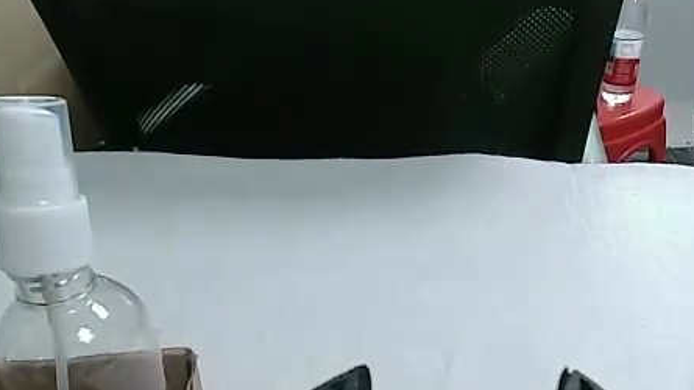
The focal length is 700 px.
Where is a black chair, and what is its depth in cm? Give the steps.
Location: (312, 16)
Opposite edges: (50, 34), (612, 34)
Size in pixels = 612 - 50 = 562 px
Real size ~ 45.2 cm
Distance from the camera = focal length * real size / size in pixels = 700 * 45.2 / 562 = 56.3 cm
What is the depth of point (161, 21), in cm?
54.2
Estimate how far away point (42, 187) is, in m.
0.176
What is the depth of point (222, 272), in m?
0.360
